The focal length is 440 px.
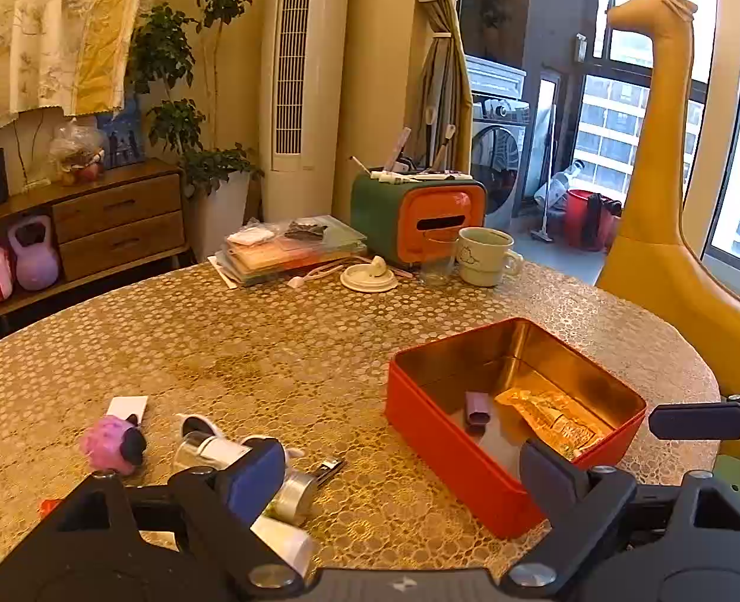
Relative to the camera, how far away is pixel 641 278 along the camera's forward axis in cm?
98.4

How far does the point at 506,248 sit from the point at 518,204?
209.6 cm

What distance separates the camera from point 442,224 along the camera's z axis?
699mm

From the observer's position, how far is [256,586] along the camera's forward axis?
2.08 inches

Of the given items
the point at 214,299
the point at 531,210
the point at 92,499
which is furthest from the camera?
the point at 531,210

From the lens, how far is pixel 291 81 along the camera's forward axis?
1.63 metres

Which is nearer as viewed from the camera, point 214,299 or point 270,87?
point 214,299

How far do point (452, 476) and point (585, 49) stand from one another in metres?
3.08

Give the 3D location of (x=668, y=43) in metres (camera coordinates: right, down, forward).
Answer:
(0.703, -0.653, 0.766)

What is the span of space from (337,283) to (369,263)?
0.07 m

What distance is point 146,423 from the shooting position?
38.6 cm

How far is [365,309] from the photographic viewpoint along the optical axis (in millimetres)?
605

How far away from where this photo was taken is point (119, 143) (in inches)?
61.54

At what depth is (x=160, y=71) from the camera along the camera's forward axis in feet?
4.63

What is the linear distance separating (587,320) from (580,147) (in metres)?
2.66

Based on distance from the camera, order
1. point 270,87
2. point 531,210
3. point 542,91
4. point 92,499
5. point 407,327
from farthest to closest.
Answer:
point 531,210 > point 542,91 > point 270,87 > point 407,327 > point 92,499

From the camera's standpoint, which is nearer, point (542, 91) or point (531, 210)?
point (542, 91)

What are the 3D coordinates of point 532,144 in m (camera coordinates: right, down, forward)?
(0.977, -0.983, 2.493)

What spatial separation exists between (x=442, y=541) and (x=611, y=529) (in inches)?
10.52

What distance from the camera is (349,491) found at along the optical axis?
0.34m

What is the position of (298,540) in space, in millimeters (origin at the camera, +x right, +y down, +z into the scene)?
(-47, 149, 248)

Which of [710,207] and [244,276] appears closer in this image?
[244,276]

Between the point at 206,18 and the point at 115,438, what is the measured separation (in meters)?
1.73
